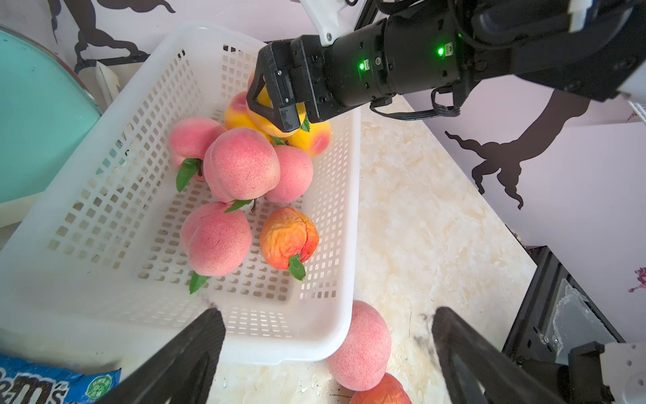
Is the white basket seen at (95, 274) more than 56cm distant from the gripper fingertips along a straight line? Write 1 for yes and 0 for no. 0
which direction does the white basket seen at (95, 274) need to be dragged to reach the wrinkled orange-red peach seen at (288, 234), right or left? right
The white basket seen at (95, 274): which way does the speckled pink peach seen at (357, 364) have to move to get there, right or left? left
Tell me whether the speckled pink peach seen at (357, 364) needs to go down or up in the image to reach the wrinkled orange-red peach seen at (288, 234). up
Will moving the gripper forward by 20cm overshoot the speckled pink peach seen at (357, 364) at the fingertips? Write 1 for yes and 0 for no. 1
